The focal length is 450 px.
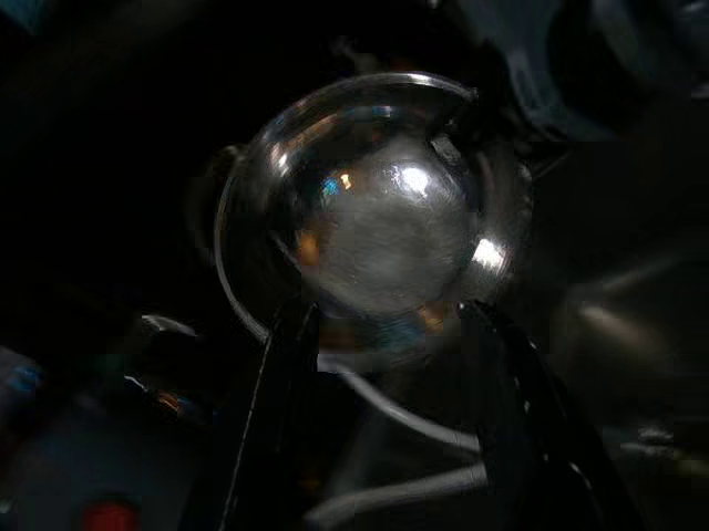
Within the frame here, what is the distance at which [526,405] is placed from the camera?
0.074 metres

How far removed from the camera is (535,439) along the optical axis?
0.069 metres

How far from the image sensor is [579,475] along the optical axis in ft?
0.207

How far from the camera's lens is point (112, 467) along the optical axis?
14.17 inches

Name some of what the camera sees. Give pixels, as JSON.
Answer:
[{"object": "bowl", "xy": [371, 221]}]

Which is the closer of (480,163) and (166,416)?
(480,163)

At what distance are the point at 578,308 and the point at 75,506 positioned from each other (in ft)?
1.706

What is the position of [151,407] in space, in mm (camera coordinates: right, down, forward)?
(-193, 135, 421)

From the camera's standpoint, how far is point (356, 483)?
0.449 m

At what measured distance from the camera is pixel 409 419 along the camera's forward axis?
260 mm

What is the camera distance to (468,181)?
0.219 m

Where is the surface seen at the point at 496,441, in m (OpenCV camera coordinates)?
(0.025, 0.032, 0.081)

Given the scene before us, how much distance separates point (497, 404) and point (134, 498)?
377 millimetres

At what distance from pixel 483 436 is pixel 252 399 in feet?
0.148

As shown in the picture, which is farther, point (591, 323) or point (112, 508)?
point (591, 323)

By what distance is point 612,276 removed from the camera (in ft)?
1.659

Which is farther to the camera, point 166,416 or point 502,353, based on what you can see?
point 166,416

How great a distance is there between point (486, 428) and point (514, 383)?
0.043 feet
